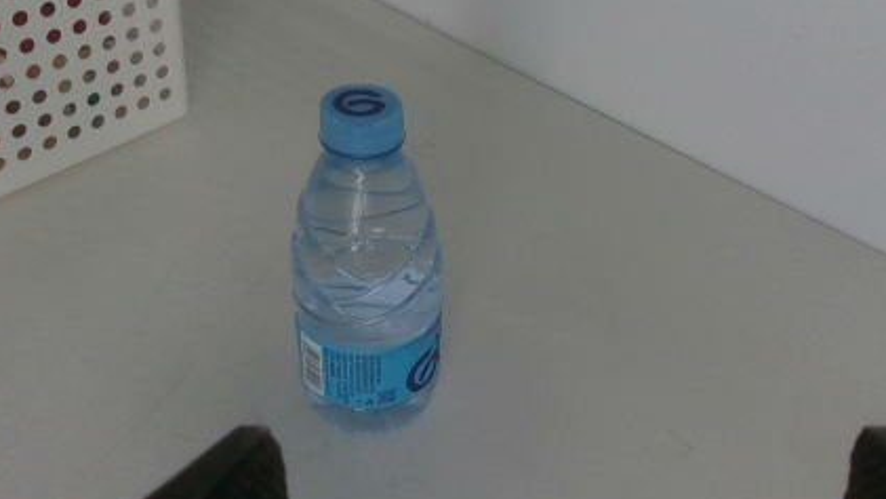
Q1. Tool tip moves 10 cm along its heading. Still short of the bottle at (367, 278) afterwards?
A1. yep

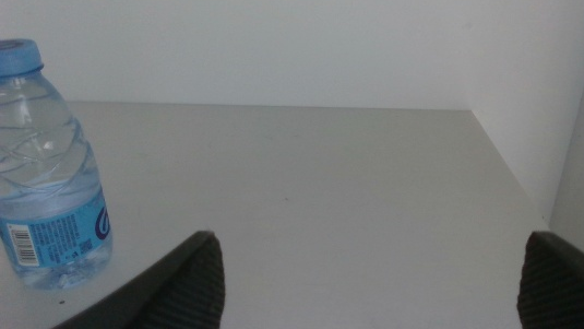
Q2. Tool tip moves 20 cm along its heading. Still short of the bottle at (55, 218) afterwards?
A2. nope

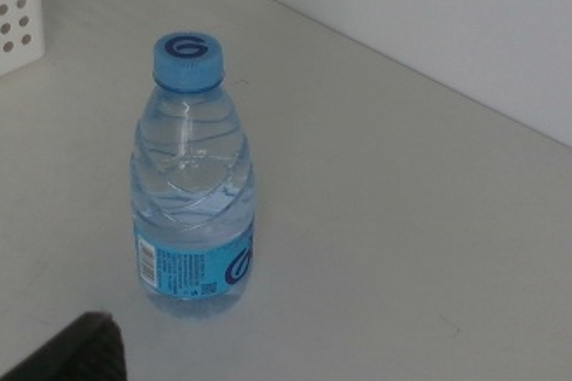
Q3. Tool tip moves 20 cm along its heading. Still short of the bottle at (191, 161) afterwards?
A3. yep

